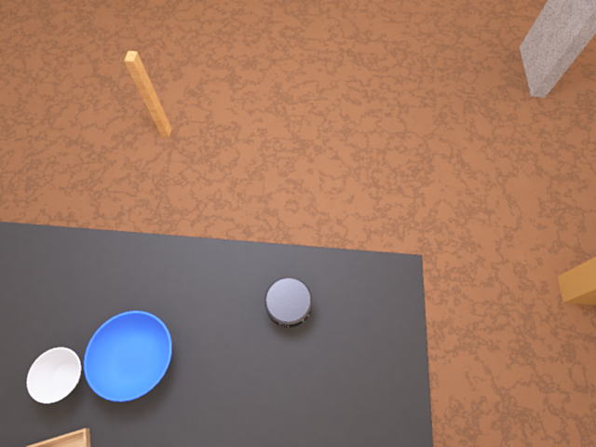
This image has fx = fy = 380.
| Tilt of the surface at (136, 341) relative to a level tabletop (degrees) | 0 degrees |
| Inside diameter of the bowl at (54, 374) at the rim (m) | 0.080 meters |
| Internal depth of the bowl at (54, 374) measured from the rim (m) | 0.036 meters |
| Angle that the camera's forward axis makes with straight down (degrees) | 26 degrees |
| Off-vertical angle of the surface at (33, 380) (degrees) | 24 degrees |
